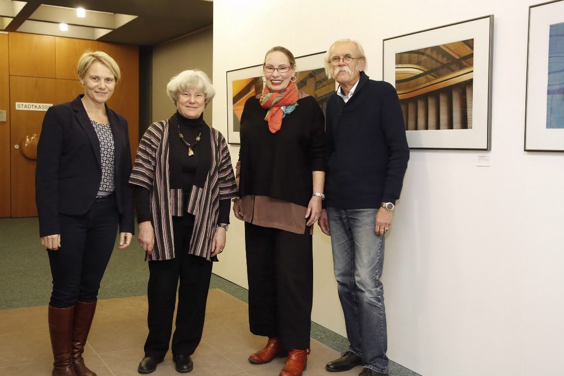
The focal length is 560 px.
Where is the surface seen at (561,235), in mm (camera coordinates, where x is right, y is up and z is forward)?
(1222, -206, 2468)

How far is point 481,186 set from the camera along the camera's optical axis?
9.22 ft

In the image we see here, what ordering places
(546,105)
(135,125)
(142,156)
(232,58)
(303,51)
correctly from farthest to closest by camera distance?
(135,125), (232,58), (303,51), (142,156), (546,105)

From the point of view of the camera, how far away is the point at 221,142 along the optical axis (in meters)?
3.14

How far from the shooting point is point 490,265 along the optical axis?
2783 mm

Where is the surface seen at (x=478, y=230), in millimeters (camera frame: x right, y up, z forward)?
(984, -214, 2836)

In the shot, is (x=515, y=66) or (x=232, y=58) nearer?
(x=515, y=66)

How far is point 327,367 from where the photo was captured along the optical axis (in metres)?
3.25

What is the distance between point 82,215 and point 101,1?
5.14m

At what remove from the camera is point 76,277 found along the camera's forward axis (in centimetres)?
279

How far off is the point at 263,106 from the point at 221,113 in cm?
249

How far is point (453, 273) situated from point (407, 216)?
1.38 ft

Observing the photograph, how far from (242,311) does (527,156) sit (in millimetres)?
2551

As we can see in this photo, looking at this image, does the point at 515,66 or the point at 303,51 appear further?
the point at 303,51

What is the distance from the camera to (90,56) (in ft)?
9.25

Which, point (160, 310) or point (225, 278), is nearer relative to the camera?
point (160, 310)

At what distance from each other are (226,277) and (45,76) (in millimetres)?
5954

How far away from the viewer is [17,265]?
5913 millimetres

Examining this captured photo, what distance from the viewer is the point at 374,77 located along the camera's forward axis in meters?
3.46

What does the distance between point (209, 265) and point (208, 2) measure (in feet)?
15.4

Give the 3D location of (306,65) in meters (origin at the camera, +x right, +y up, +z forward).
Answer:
(0.18, 0.89, 4.11)

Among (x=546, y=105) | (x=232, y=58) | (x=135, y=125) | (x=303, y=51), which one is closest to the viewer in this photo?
(x=546, y=105)

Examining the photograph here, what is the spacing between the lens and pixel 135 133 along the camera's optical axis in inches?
402
